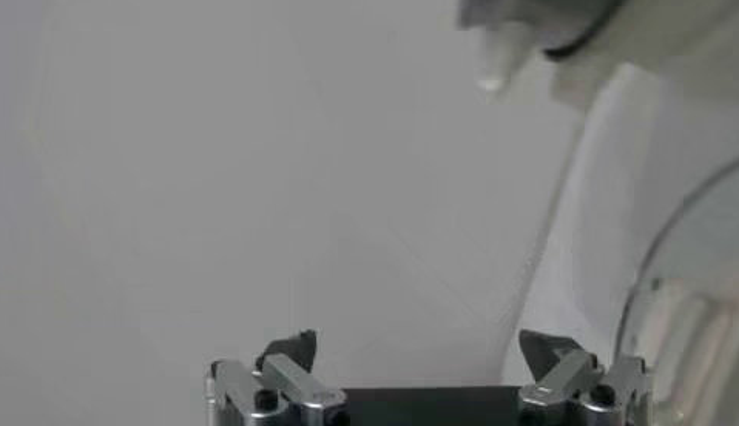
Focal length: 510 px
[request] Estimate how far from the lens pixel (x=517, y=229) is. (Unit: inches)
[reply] 27 inches
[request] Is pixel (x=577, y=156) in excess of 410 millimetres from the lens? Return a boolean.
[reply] True
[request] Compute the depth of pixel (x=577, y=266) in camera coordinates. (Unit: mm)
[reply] 562 millimetres
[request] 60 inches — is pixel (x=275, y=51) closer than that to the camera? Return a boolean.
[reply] True
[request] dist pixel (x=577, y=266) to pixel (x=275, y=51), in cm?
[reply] 45 centimetres
